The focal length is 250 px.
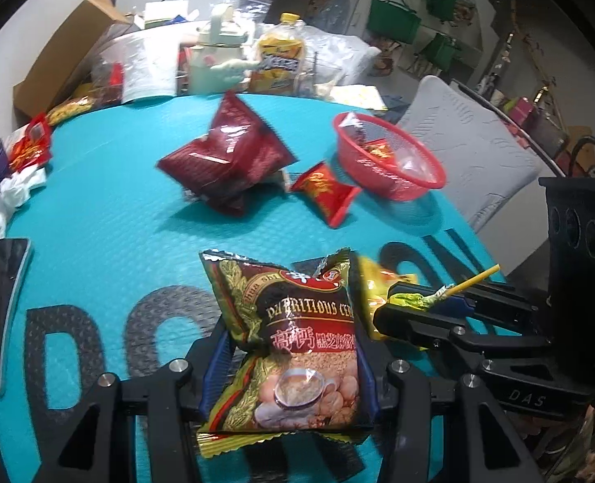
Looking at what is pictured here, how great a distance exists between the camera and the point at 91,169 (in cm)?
21.2

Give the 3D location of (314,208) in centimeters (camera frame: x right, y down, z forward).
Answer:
(1.8, -3.5, 26.6)

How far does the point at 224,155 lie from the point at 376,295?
0.161 meters

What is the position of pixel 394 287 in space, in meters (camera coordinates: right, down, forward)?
(0.063, 0.029, 0.154)

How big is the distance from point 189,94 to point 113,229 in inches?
12.63

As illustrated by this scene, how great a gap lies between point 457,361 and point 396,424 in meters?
0.058

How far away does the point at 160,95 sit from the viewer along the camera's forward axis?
305 millimetres

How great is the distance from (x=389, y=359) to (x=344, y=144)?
10.75 inches

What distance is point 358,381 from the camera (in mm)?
78

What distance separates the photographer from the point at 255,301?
89 millimetres

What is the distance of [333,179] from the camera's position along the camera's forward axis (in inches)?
9.91

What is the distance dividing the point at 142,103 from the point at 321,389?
44.0cm

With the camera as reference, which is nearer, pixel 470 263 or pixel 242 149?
pixel 242 149

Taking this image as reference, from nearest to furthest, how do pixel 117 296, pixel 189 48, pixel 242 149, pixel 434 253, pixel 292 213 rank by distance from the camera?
pixel 117 296 < pixel 242 149 < pixel 292 213 < pixel 434 253 < pixel 189 48

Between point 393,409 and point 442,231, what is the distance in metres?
0.322

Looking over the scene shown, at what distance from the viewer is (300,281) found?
0.311 ft

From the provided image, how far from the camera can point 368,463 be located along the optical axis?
119 millimetres

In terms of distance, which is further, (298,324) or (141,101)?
(141,101)

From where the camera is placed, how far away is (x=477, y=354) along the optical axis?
8.4cm

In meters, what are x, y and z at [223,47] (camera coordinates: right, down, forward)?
(-0.117, -0.324, 0.313)

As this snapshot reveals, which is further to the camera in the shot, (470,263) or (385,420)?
(470,263)

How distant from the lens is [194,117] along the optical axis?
31.5 cm

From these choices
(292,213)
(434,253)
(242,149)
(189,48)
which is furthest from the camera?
(189,48)
